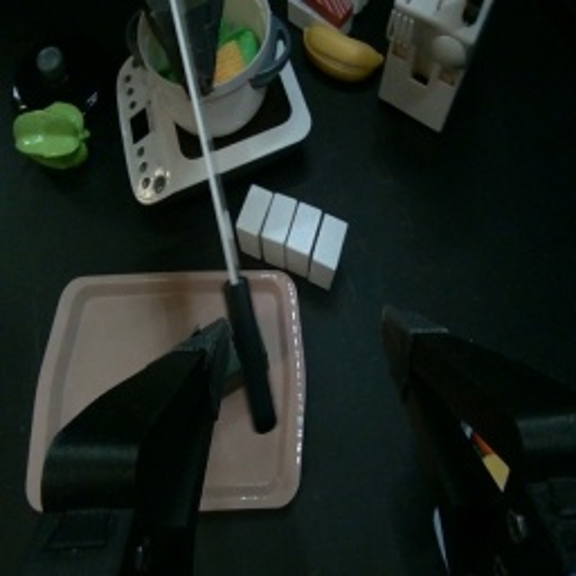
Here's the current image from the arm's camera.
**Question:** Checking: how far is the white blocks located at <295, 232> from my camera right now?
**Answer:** 31.1 cm, roughly.

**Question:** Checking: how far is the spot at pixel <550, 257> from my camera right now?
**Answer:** 34.7 cm, roughly.

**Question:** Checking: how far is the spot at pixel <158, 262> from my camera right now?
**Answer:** 35.0 cm, roughly.

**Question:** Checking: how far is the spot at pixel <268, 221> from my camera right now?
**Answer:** 31.5 cm, roughly.

